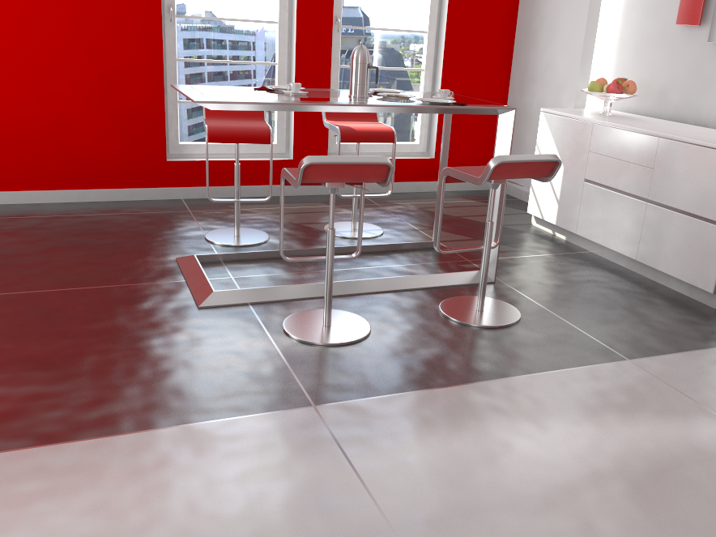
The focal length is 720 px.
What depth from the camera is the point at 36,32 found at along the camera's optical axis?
196 inches

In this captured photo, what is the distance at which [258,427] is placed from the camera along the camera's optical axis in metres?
2.54

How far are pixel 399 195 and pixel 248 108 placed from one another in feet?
9.75

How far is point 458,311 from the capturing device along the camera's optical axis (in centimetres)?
367

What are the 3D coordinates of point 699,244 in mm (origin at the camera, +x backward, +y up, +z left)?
(-3952, 135, -1899)

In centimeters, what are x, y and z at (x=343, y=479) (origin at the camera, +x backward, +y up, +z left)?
(-227, -67, 5)

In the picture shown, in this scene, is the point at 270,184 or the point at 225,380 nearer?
the point at 225,380

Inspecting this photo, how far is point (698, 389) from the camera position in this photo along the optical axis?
299cm

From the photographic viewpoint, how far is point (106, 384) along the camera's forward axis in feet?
9.13

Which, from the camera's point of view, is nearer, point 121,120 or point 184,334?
point 184,334

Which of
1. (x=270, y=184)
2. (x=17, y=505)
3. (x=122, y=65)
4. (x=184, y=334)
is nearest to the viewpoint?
(x=17, y=505)

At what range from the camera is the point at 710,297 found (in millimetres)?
3965

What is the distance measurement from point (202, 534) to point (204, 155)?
165 inches

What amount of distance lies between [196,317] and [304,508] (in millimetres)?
1527

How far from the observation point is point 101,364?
2.93 m

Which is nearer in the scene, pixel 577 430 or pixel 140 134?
pixel 577 430

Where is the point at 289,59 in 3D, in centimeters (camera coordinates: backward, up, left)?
(-577, 167, 55)

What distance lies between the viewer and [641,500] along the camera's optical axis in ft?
7.34

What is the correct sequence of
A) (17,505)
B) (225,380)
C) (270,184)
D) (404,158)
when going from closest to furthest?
(17,505), (225,380), (270,184), (404,158)

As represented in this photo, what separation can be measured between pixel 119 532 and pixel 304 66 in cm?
438

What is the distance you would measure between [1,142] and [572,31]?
4.30 meters

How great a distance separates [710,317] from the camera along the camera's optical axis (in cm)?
381

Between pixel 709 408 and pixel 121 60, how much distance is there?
4.42 metres
